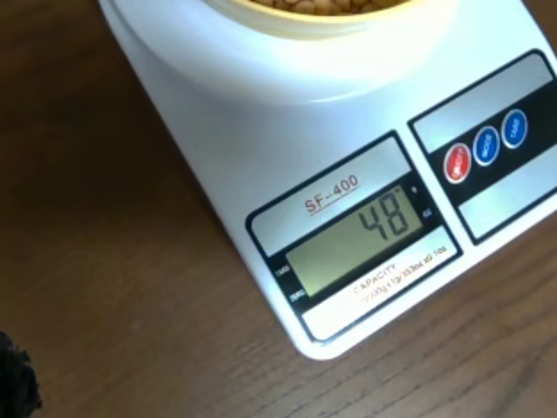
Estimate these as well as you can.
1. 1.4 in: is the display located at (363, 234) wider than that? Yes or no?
No
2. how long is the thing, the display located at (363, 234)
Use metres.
I'd say 0.050 m.
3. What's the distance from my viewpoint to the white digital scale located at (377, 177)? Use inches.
8.7 in or so.
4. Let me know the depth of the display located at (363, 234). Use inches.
That's 8.6 in.
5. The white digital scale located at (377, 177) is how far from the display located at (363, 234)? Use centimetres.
Around 2.2 cm.
